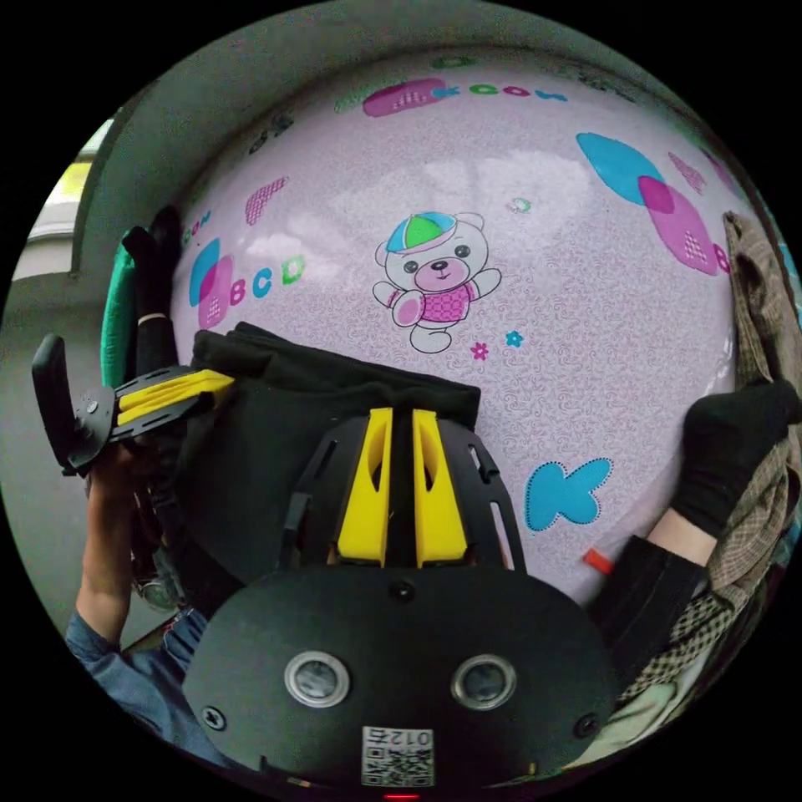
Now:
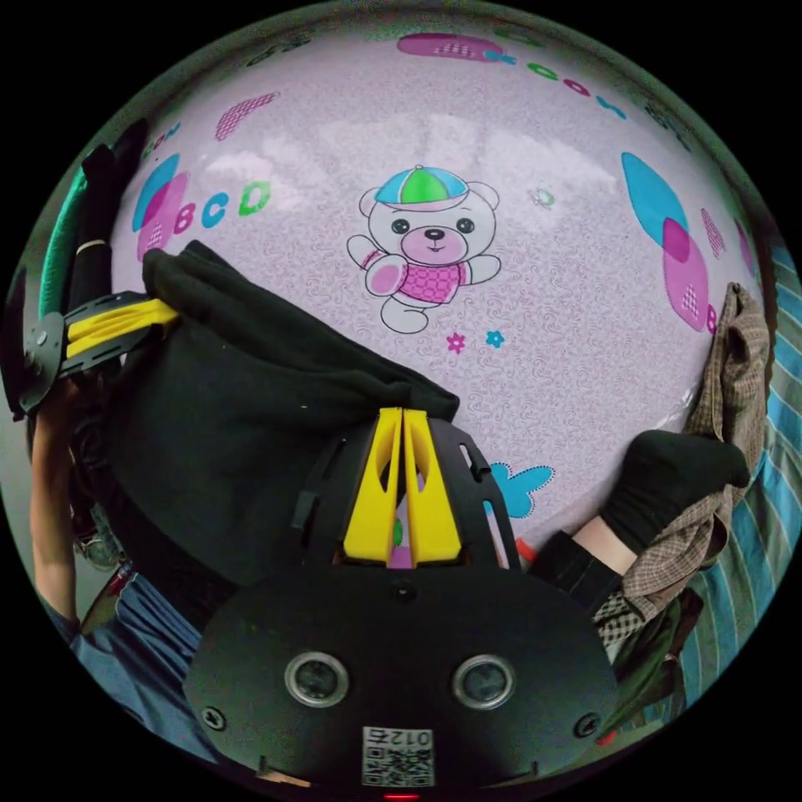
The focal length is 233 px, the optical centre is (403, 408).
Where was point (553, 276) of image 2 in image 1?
[550, 268]
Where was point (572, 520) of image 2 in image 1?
[646, 518]
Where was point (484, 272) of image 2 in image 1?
[489, 284]
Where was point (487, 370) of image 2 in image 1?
[514, 369]
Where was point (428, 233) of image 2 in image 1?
[434, 266]
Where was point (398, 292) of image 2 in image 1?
[421, 320]
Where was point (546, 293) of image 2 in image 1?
[549, 286]
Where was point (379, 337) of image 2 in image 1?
[412, 360]
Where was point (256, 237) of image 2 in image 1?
[300, 300]
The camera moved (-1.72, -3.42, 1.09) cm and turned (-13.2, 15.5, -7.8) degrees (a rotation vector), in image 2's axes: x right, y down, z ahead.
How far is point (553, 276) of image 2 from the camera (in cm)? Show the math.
Same point in image 1: (550, 268)
Lens distortion: too large to triangulate
Depth by eye ~ 14.2 cm
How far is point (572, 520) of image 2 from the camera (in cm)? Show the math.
Same point in image 1: (646, 518)
Lens distortion: too large to triangulate
Depth by eye ~ 22.2 cm
